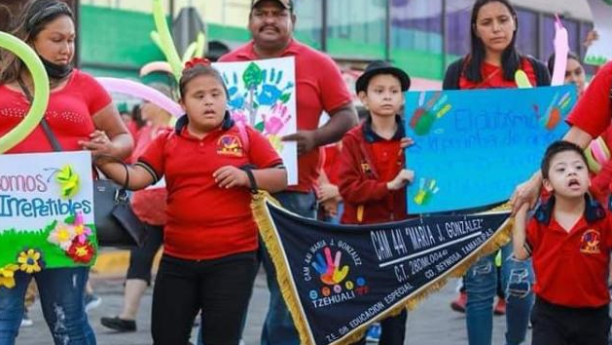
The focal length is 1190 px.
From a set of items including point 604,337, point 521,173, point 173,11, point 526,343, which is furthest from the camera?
point 173,11

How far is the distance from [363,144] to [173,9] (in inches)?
507

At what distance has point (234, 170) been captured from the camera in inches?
201

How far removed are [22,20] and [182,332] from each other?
153cm

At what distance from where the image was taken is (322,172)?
9447 mm

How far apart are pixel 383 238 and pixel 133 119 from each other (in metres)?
9.10

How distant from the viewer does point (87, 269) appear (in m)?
5.15

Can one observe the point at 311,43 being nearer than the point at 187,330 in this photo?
No

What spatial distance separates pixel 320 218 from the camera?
7879 mm

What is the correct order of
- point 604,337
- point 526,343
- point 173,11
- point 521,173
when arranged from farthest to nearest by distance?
point 173,11 > point 526,343 > point 521,173 > point 604,337

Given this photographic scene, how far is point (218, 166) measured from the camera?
519 centimetres

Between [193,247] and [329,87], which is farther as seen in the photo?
[329,87]

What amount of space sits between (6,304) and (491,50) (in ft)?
9.13

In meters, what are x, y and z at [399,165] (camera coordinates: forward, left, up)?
(5.95, -0.47, 0.04)

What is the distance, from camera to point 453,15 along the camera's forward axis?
2468 centimetres

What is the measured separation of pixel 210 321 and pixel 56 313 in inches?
25.9

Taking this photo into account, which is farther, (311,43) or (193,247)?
(311,43)

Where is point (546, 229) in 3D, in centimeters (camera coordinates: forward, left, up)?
(500, -101, -24)

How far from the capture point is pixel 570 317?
494 centimetres

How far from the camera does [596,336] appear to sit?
4.92 metres

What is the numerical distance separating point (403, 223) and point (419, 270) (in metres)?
0.23

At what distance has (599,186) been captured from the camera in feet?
26.9

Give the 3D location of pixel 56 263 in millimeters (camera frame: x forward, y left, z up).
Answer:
(4944, 1040, -380)
